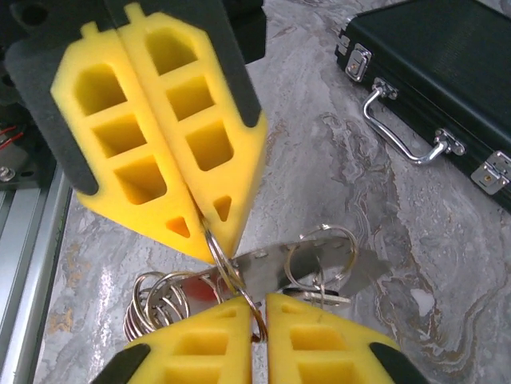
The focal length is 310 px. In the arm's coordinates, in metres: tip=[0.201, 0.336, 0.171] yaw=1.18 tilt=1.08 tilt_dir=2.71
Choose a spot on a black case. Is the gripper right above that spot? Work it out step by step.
Black case: pixel (447, 71)
Going straight down, the gripper lands at: (242, 374)
Gap right in the image ≈ 0.209 m
Gap up in the image ≈ 0.265 m
Image right, in the arm's axes = (cos(yaw), sin(yaw)) = (cos(1.18), sin(1.18)) = (0.381, 0.925)
Image up, in the arm's axes = (-sin(yaw), cos(yaw)) = (-0.925, 0.381)
Move = gap right × image right + gap up × image up = 0.209 × (0.381, 0.925) + 0.265 × (-0.925, 0.381) = (-0.165, 0.294) m
Goal = tip + move = (0.201, 0.336) + (-0.165, 0.294) = (0.036, 0.630) m
Distance to move = √((-0.165)² + 0.294²) = 0.337 m
Lined up (within 0.02 m)? 0.337 ≥ 0.02, so no
